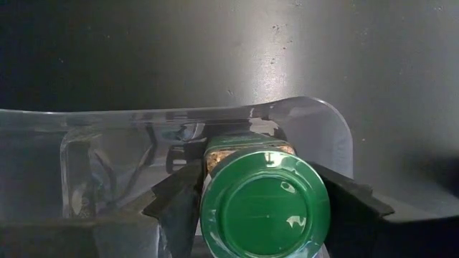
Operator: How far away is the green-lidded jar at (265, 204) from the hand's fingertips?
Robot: 3.5cm
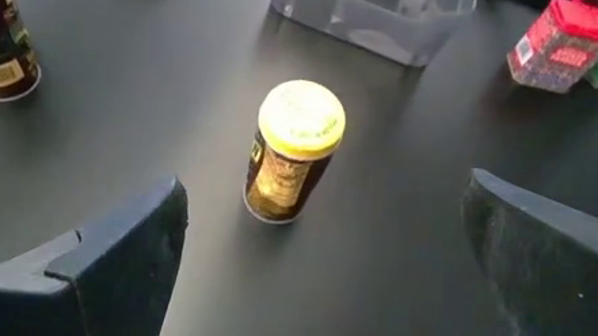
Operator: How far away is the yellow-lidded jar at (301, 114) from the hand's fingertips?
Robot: 16.1cm
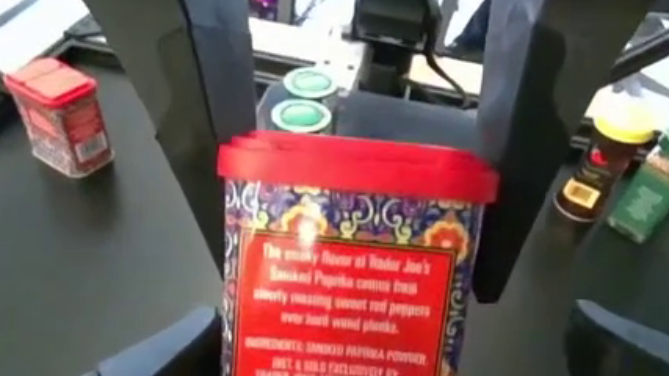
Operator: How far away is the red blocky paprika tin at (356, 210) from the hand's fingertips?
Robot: 4.4cm
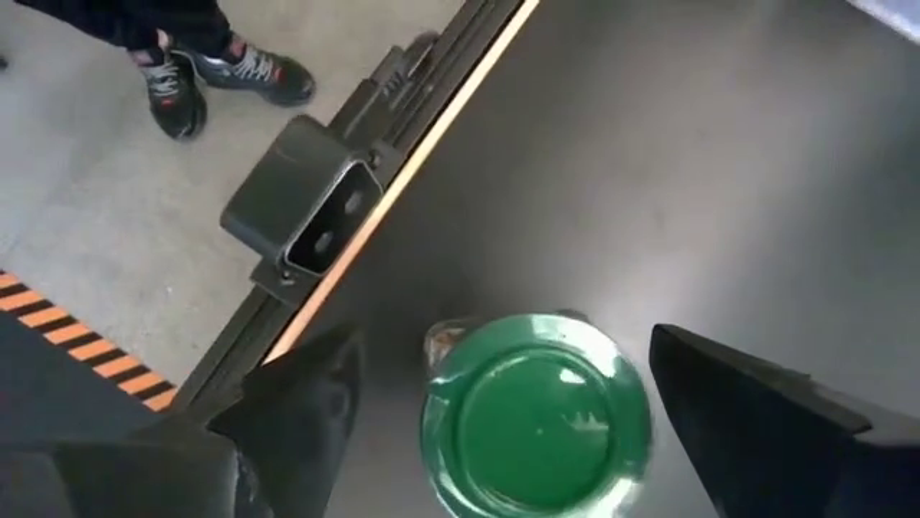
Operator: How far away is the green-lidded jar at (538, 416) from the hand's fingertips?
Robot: 2.8cm
